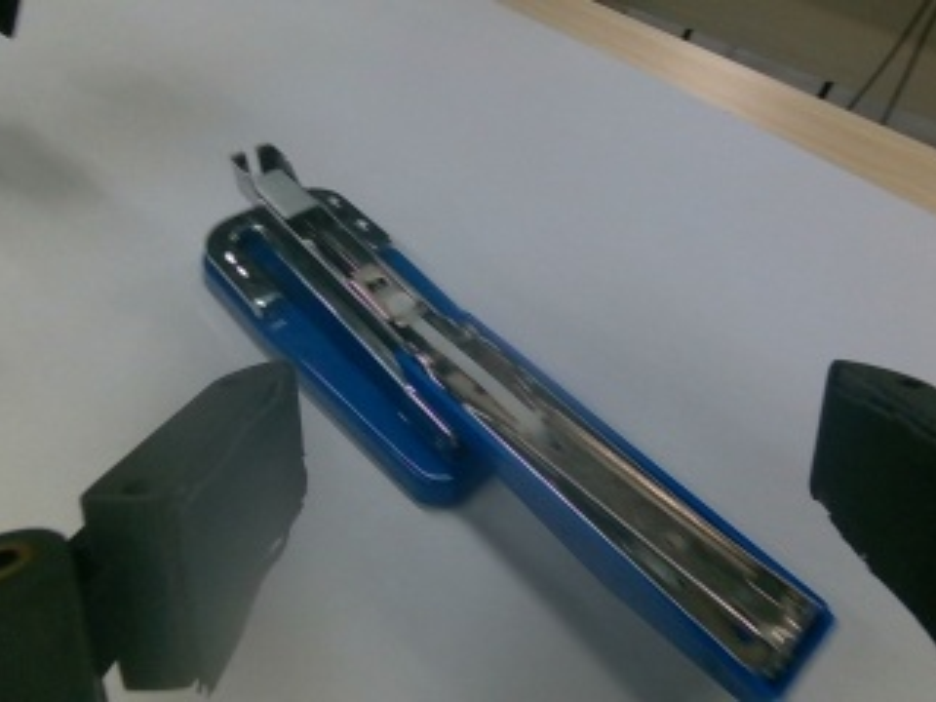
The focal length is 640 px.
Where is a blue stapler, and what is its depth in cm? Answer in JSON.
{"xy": [451, 408], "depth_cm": 16.0}
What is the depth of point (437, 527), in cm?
16.9
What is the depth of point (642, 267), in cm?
24.2
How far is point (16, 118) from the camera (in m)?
0.289
